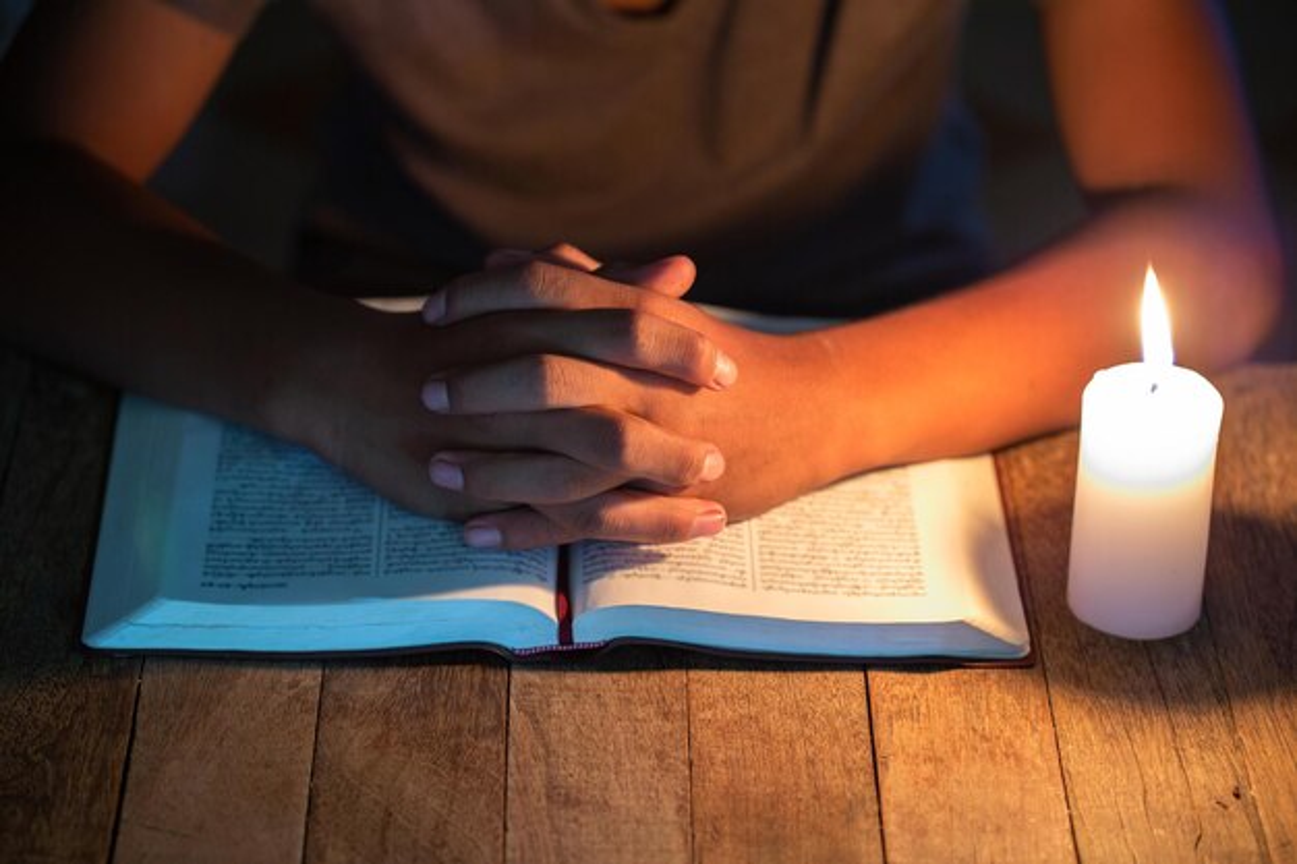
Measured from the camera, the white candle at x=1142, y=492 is 918 mm away.
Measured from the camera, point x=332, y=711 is 932 mm away.
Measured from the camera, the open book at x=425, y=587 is 944 mm away.
